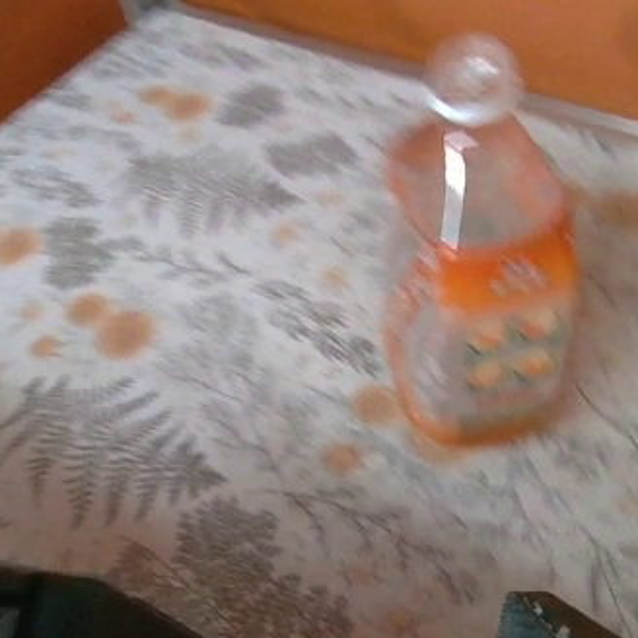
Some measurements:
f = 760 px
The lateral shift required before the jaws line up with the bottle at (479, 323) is 10.1 centimetres right.
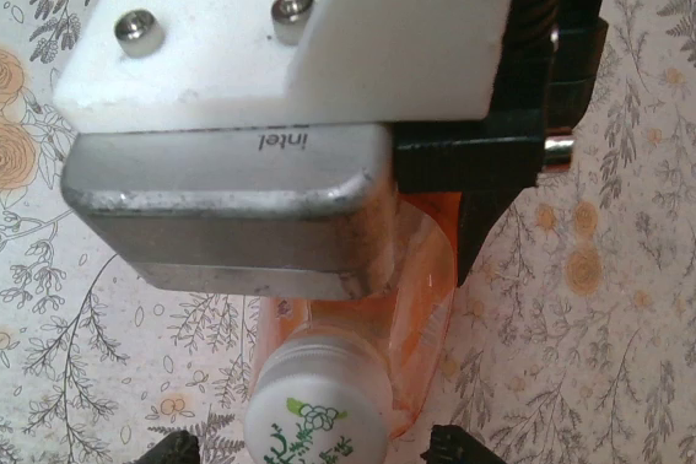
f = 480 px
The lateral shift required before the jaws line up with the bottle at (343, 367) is 0.5 centimetres right.
